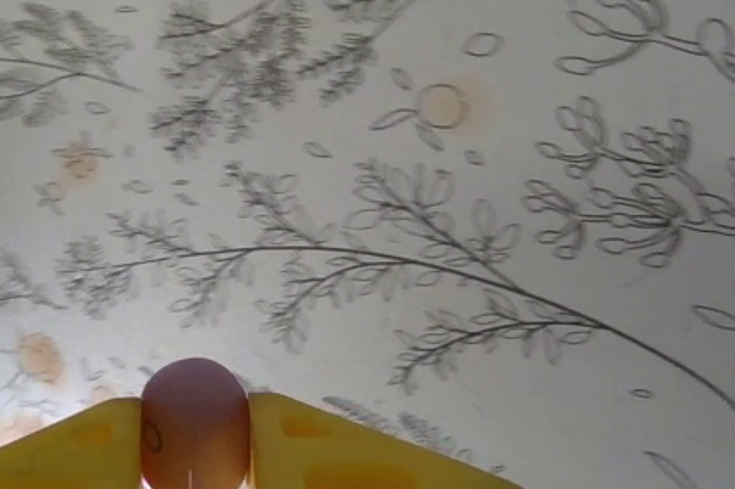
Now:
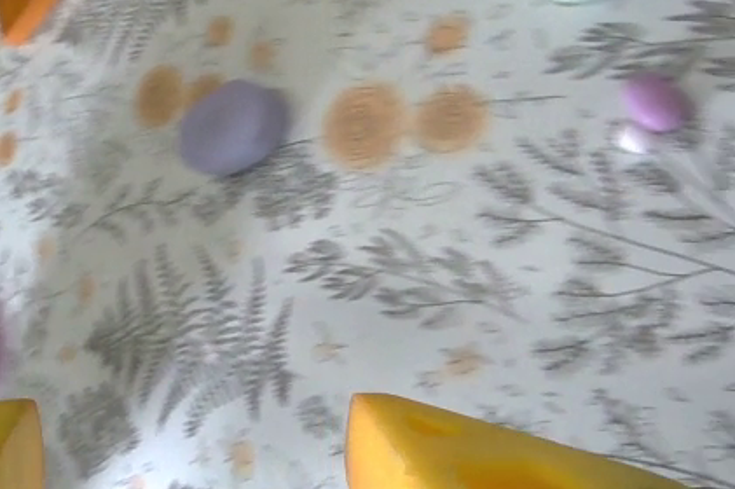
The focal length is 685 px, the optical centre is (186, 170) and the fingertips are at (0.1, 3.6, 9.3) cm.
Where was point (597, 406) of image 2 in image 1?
[234, 186]
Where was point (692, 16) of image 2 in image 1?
out of view
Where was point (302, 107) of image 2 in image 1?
out of view
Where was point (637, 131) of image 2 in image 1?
out of view
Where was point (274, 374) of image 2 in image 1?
out of view
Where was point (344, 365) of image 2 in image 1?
out of view
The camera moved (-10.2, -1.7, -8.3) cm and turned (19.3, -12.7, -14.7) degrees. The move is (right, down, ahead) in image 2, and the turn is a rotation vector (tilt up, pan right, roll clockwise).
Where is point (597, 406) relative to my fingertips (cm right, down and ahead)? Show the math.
Match in image 1: (234, 186)
Lens distortion: small
With the camera's turn undone = (234, 186) rotated by (-19.3, 12.7, 14.7) degrees = (362, 467)
Parallax in x = 362 - 597 = -235 px
Pixels from centre = 362 - 186 = 176 px
Depth = (focal length · move right - pixels from centre · move ahead) / parallax = (685 · (-10.2) - 176 · (-8.3)) / (-235) = (-6987 - (-1460.8)) / (-235) = -5526.2 / (-235) = 23.5 cm
Right of the camera ≈ 14.3 cm
Down from the camera ≈ 8.2 cm
Offset = (right, down, depth) - fingertips = (14.3, 8.2, 23.5) - (0.1, 3.6, 9.3) = (14.2, 4.6, 14.2) cm
Is that point where the fingertips would close? no
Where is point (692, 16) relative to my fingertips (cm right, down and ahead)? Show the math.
Match in image 1: out of view, so can't triangulate
Depth by eye ≈ 23.1 cm
Right of the camera ≈ 17.3 cm
Down from the camera ≈ -5.3 cm
Offset = (right, down, depth) - fingertips = (17.3, -5.3, 23.1) - (0.1, 3.6, 9.3) = (17.2, -8.9, 13.8) cm
Is that point where the fingertips would close? no
